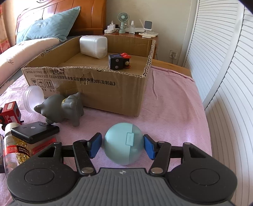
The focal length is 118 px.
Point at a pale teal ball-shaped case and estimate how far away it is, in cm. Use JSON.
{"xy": [122, 142], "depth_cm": 11.4}
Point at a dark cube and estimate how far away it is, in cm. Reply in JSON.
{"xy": [117, 61], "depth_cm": 24.2}
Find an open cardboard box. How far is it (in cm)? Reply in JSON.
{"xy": [98, 89], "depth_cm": 15.8}
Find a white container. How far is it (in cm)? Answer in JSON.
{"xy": [93, 46], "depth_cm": 29.0}
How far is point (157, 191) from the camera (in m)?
0.04
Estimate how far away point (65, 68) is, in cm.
14.5
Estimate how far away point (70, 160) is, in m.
0.13
